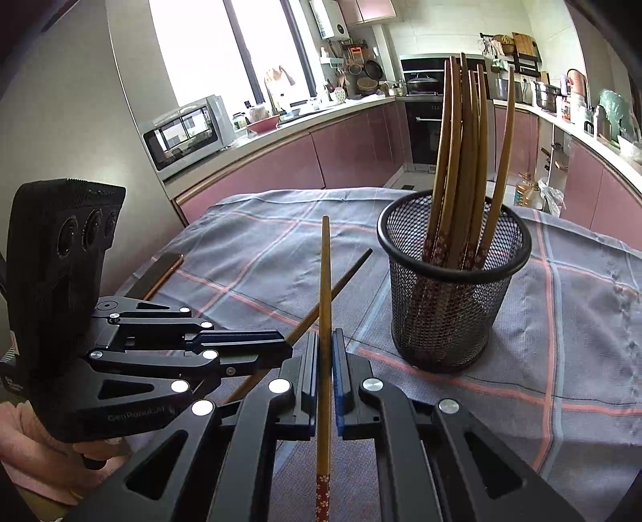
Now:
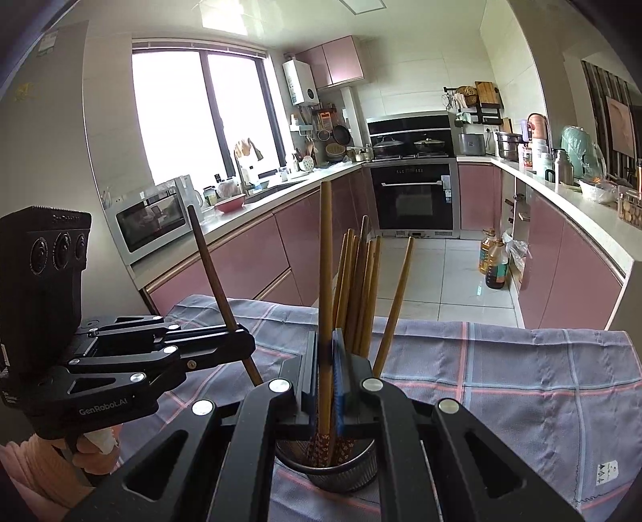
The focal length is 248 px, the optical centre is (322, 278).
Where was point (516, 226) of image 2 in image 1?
[552, 174]
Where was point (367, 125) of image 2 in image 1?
[400, 61]
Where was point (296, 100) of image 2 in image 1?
[325, 35]
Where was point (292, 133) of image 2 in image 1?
[322, 65]
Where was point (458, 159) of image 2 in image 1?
[494, 101]
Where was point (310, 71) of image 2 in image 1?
[339, 8]
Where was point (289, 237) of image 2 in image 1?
[325, 158]
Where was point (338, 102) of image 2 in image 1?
[370, 39]
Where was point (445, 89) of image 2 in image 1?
[482, 35]
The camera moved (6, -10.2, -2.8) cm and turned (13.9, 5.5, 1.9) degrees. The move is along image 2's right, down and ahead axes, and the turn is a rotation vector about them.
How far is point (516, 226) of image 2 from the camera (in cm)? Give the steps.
Same point in image 1: (552, 174)
Lens distortion: too large to triangulate
Depth by eye ≈ 120.2 cm
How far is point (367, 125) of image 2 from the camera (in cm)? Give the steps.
Same point in image 1: (400, 61)
Lens distortion: too large to triangulate
Depth by eye ≈ 230.7 cm
